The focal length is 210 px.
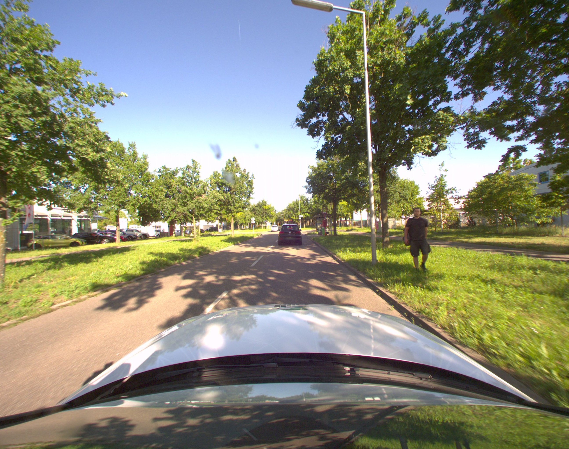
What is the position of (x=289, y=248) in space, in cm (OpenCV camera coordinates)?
(4, 164, 1373)

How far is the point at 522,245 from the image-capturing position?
924 centimetres

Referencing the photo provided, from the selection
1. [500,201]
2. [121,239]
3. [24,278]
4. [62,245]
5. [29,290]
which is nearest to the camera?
[29,290]

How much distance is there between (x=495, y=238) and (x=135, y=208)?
2977 centimetres

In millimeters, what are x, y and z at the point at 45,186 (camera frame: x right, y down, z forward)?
(-6514, -960, 5701)

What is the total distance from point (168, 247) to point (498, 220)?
1094 inches

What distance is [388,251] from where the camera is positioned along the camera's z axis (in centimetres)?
938

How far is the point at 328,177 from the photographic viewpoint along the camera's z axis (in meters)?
21.6

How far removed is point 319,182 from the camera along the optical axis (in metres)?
20.5

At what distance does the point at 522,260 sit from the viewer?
6.02 metres

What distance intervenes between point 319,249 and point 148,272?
9.13 meters

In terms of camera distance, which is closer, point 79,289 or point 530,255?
point 79,289

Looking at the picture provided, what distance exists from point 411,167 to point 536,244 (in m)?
6.40

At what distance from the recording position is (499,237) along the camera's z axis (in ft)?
41.7

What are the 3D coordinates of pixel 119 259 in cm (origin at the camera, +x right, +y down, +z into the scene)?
(-817, 176, 1032)

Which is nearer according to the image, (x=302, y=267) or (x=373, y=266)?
(x=373, y=266)

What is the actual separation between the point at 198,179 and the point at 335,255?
13584mm

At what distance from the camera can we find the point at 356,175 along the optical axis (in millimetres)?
10455

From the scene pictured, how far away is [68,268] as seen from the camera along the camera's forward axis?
859cm

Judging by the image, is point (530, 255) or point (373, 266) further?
point (530, 255)

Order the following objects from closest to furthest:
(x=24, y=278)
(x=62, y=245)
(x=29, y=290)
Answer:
(x=29, y=290), (x=24, y=278), (x=62, y=245)

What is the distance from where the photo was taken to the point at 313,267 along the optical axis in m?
7.70

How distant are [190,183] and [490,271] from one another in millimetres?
19406
